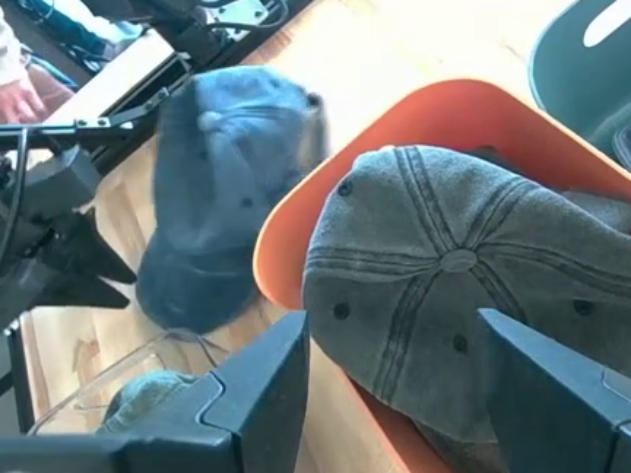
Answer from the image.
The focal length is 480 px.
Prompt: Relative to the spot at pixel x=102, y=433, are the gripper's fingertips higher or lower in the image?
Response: higher

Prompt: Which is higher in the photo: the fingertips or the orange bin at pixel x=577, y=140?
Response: the orange bin at pixel x=577, y=140

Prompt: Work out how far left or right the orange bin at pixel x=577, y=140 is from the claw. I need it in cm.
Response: 9.9 cm right

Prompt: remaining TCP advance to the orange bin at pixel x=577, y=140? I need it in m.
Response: 0.144 m

